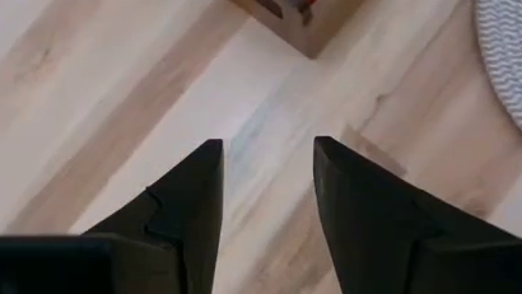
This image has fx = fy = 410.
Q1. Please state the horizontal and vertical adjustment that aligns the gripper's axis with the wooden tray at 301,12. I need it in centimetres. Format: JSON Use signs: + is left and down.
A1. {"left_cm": -2.2, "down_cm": -2.2}

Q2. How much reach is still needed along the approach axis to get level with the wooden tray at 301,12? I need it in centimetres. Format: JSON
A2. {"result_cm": 10.0}

